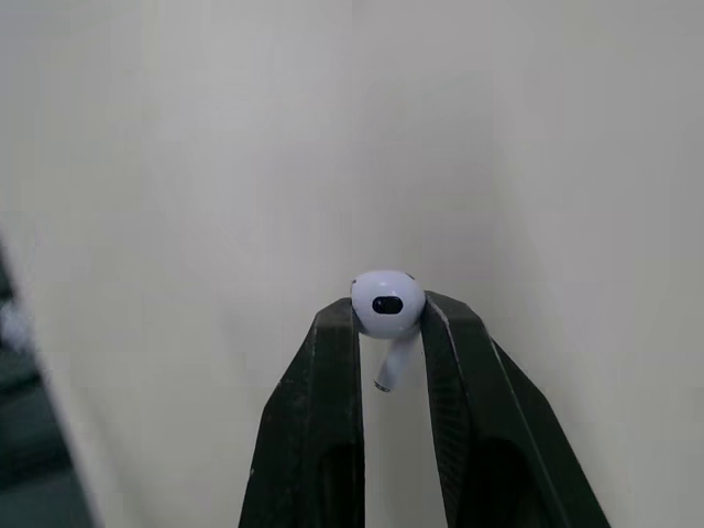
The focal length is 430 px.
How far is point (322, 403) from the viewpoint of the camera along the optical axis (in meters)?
0.065

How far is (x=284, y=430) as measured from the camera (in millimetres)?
63

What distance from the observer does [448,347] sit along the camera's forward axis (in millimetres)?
75

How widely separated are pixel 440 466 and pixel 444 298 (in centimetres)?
3.3

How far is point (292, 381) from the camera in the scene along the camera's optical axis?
7.0 cm

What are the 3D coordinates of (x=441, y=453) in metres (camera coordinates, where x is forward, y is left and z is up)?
(0.075, -0.015, -0.033)

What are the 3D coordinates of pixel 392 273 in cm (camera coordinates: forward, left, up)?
(9.5, -0.8, -0.2)

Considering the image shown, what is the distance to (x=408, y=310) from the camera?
3.65 inches

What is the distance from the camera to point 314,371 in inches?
2.77

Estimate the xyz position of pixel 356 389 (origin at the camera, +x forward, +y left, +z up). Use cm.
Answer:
(6.7, 0.0, -2.0)

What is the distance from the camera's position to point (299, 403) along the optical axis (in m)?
0.066

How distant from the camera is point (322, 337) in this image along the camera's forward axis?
76 millimetres

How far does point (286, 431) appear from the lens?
6.3 cm
